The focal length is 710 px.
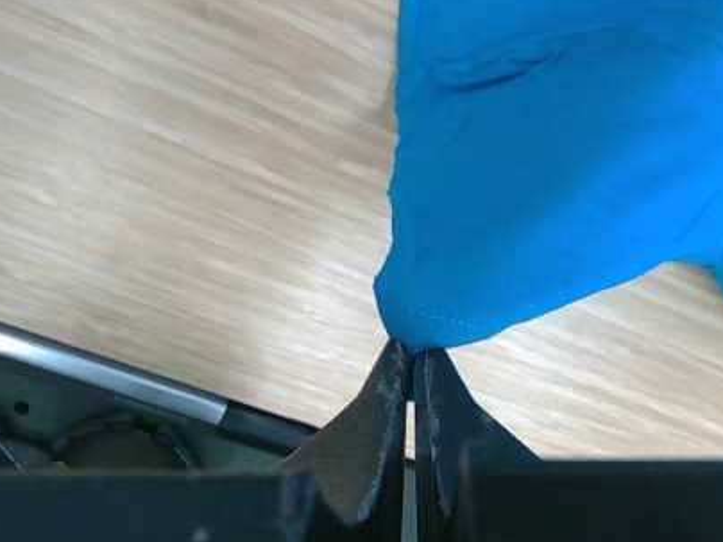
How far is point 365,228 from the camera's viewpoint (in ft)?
1.023

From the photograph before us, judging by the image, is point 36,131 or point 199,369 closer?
point 36,131

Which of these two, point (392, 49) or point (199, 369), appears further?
point (199, 369)

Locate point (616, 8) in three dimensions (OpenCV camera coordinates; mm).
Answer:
(107, -111, 286)

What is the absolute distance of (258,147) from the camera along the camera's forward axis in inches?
11.83

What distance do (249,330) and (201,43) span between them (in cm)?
12.2

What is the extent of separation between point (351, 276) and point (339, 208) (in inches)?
1.22

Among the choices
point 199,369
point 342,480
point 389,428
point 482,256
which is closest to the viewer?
point 342,480

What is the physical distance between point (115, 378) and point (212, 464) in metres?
0.058

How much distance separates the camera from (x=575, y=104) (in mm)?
286

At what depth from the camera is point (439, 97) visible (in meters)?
0.297

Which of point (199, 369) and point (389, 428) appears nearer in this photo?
point (389, 428)

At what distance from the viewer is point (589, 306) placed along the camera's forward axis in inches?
12.87

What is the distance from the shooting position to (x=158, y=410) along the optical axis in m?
0.325

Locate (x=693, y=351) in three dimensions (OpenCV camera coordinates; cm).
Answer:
(16.6, 4.0, 33.7)

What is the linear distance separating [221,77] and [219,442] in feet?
0.529

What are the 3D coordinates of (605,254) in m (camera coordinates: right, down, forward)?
(0.104, -0.007, 0.292)

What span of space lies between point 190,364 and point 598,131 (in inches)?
8.03

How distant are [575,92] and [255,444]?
0.212m

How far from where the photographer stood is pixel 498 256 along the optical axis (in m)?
0.288

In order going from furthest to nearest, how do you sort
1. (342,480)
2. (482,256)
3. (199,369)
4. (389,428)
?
(199,369), (482,256), (389,428), (342,480)

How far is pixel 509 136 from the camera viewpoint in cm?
29.2

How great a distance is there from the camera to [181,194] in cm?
30.3
